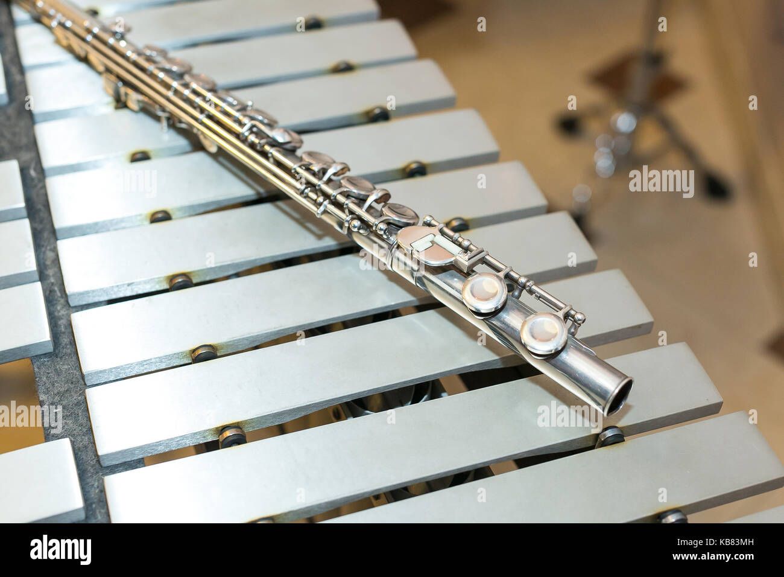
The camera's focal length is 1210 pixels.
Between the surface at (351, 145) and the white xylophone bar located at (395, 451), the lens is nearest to the white xylophone bar located at (395, 451).
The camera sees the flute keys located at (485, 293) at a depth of 21 inches.
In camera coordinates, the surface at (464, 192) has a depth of 24 inches.
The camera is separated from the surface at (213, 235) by 23 inches.
